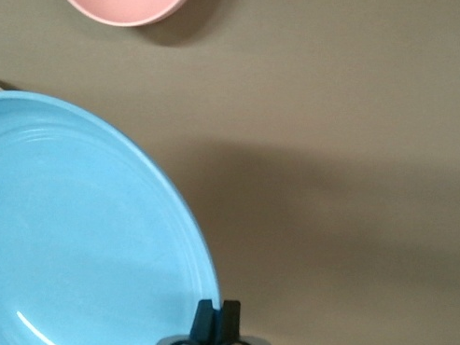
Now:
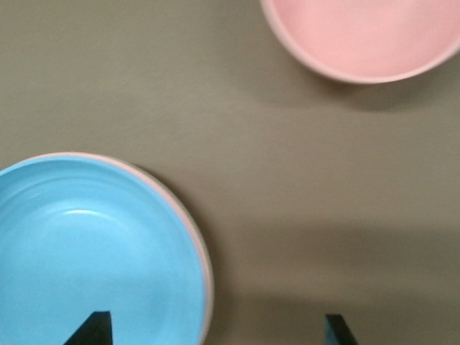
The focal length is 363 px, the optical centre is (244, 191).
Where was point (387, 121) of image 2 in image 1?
[173, 52]
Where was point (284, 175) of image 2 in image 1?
[103, 92]
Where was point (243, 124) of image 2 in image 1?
[73, 52]
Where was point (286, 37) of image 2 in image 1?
out of view
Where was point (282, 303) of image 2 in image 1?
hidden
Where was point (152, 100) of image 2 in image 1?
[7, 30]
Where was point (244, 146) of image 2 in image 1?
[75, 69]
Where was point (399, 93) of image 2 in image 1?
[181, 30]
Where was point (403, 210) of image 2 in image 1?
[187, 121]
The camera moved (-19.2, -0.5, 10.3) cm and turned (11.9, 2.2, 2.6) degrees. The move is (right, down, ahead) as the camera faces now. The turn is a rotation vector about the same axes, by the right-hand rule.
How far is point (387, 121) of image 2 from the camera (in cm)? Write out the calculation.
Same point in image 1: (173, 52)
Lens distortion: small
Corrected for the turn = (173, 52) rotated by (-11.9, -2.2, -2.6) degrees = (158, 136)
Shift in x = 158 − 387 = -229 px
Pixels from centre = 158 − 244 = -86 px
Depth = (focal length × move right − pixels from centre × move ahead) ÷ shift = (363 × (-19.2) − (-86) × 10.3) ÷ (-229) = (-6969.6 − (-885.8)) ÷ (-229) = -6083.8 ÷ (-229) = 26.6 cm
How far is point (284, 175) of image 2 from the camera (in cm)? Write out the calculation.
Same point in image 1: (103, 92)
Lens distortion: small
Corrected for the turn = (103, 92) rotated by (-11.9, -2.2, -2.6) degrees = (89, 175)
Shift in x = 89 − 284 = -195 px
Pixels from centre = 89 − 244 = -155 px
Depth = (focal length × move right − pixels from centre × move ahead) ÷ shift = (363 × (-19.2) − (-155) × 10.3) ÷ (-195) = (-6969.6 − (-1596.5)) ÷ (-195) = -5373.1 ÷ (-195) = 27.6 cm
